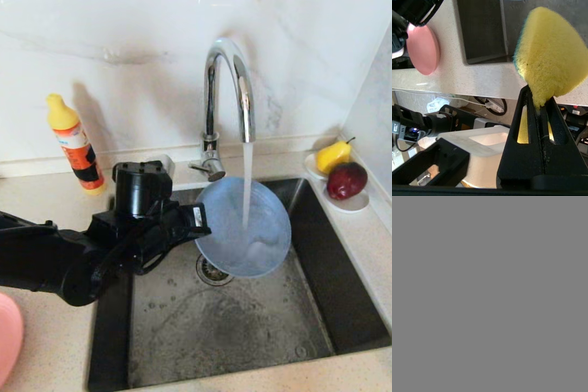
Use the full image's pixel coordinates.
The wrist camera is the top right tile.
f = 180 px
Operator: Given 130 cm, is the salmon-pink plate @ (422, 51) nearer the camera than that? Write 1 for yes and 0 for no.
Robot: 1
Operator: Find the distance between the spot at (439, 160) and the camera.
Robot: 35.0 cm
Operator: So how far is the salmon-pink plate @ (422, 51) from the spot at (431, 39)?
Robot: 9.0 cm
Operator: depth of the spot at (470, 72)
Robot: 58.5 cm
Operator: Not the pixel distance, the real one: how far is the spot at (462, 89) from the spot at (449, 159)?
Robot: 33.3 cm
